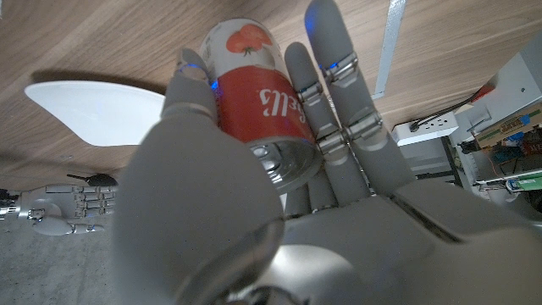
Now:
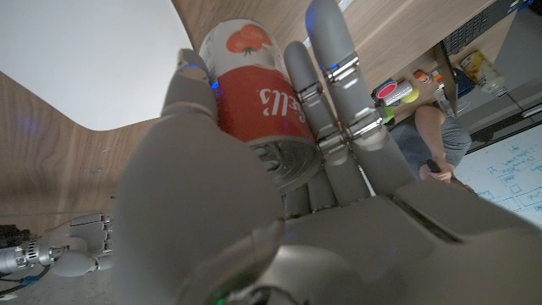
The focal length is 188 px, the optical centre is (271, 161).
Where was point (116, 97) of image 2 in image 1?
[123, 131]
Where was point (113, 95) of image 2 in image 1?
[121, 130]
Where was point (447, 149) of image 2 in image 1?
hidden
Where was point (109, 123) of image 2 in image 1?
[108, 142]
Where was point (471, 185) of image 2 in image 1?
hidden
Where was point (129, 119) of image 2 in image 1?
[124, 142]
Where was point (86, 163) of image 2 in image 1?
[61, 151]
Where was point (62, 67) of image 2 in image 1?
[95, 115]
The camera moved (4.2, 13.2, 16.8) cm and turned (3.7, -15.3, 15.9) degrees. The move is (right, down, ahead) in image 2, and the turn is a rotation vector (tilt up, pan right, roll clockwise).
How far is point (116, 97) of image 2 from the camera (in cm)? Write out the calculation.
Same point in image 1: (123, 131)
Lens distortion: small
Without the rotation = (123, 131) rotated by (-3.7, 15.3, -15.9) degrees = (191, 176)
Disparity in y = 176 − 97 = 79 px
Pixels from centre = 176 − 161 = 15 px
Depth = (focal length × move down − pixels from centre × move ahead) / disparity = (188 × 13.2 − 15 × 16.8) / 79 = (2481.6 − 252) / 79 = 2229.6 / 79 = 28.2 cm
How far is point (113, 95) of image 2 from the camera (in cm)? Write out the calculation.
Same point in image 1: (121, 130)
Lens distortion: small
Without the rotation = (121, 130) rotated by (-3.7, 15.3, -15.9) degrees = (189, 175)
Disparity in y = 175 − 95 = 80 px
Pixels from centre = 175 − 161 = 14 px
Depth = (focal length × move down − pixels from centre × move ahead) / disparity = (188 × 13.2 − 14 × 16.8) / 80 = (2481.6 − 235.2) / 80 = 2246.4 / 80 = 28.1 cm
